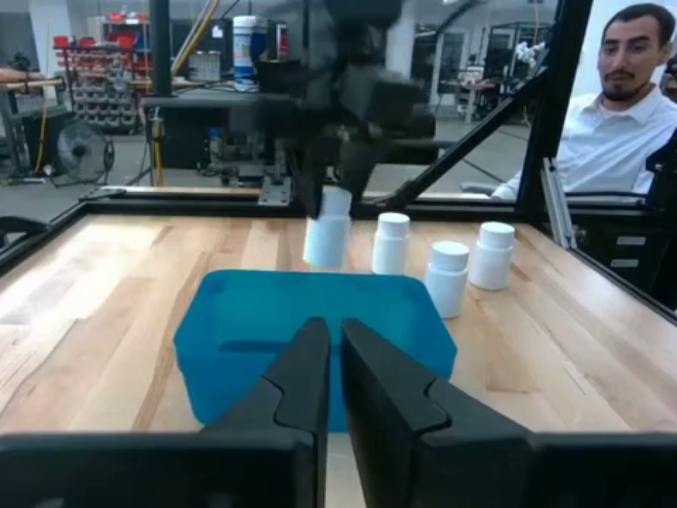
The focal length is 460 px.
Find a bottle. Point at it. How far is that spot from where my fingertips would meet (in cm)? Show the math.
Where the fingertips would meet: at (335, 339), depth: about 11.0 cm
Bottle: at (447, 268), depth: about 45.3 cm
Forward = object depth - fingertip depth = 45.3 - 11.0 = 34.3 cm
Right of the fingertips: about 14.4 cm
Down from the fingertips: about -0.9 cm
Straight-line distance = sqrt(forward^2 + right^2 + down^2) = sqrt(34.3^2 + 14.4^2 + (-0.9)^2) = 37.2 cm
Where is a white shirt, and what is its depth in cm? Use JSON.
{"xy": [610, 138], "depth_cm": 112.1}
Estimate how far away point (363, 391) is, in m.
0.081
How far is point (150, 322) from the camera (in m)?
0.468
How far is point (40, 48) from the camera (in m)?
3.867
